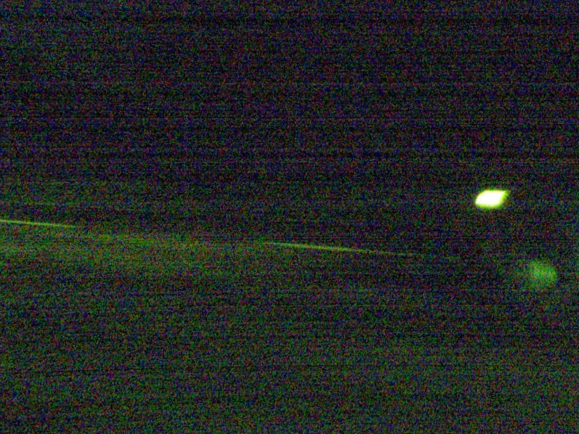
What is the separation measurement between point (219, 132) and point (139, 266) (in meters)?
13.1

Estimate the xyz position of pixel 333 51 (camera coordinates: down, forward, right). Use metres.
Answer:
(-4.44, 19.67, 1.21)

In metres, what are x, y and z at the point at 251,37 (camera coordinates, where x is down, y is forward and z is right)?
(-5.79, 23.99, -1.24)

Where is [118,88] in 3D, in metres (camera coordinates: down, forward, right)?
(-4.11, 24.61, -5.59)

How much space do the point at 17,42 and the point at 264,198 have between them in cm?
2801

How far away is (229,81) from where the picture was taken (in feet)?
75.1

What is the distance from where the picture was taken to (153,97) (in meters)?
25.8

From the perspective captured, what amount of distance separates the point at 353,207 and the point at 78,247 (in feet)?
23.9

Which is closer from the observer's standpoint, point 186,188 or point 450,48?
point 450,48

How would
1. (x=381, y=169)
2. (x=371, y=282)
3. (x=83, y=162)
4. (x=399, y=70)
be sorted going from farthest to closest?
(x=83, y=162) > (x=381, y=169) > (x=399, y=70) > (x=371, y=282)

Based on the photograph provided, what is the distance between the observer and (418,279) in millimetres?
8890

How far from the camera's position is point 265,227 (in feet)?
52.0

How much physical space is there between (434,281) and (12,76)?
37.8m

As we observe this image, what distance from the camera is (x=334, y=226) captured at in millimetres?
15978

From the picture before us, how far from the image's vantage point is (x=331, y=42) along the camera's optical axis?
2098cm

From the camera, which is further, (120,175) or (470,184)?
(120,175)

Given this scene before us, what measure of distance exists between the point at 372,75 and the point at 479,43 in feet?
15.9

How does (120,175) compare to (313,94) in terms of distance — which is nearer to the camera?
(313,94)

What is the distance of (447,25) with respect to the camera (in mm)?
16872

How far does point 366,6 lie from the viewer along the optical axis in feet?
70.8

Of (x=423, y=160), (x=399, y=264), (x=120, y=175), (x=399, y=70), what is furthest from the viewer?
(x=120, y=175)

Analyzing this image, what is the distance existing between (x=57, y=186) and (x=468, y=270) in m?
20.5

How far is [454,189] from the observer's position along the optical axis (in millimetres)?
18357
